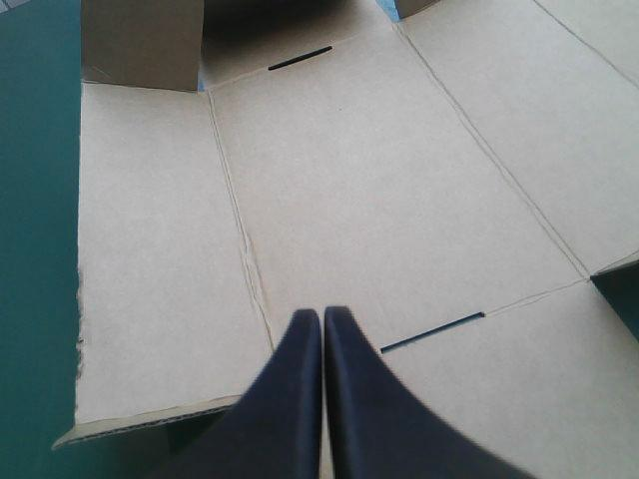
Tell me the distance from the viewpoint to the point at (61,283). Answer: Estimated at 335 mm.
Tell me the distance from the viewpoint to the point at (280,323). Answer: Estimated at 288 mm.
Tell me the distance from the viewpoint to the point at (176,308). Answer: Estimated at 293 mm.
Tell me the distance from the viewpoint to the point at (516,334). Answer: Estimated at 263 mm.
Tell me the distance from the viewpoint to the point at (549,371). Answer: Estimated at 250 mm.
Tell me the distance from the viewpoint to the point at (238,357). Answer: Estimated at 277 mm.
